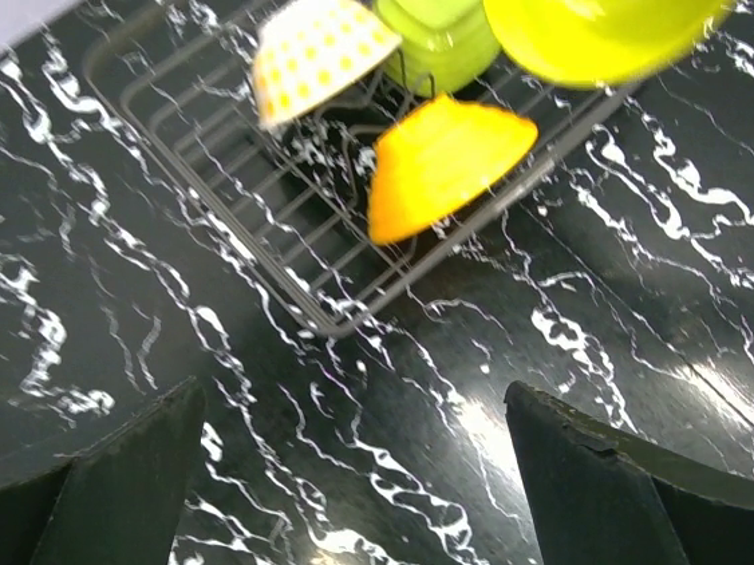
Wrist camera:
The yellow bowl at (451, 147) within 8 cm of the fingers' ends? No.
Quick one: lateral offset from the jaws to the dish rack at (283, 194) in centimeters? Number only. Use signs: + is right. -6.5
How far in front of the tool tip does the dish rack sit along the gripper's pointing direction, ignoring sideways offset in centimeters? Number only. 27.5
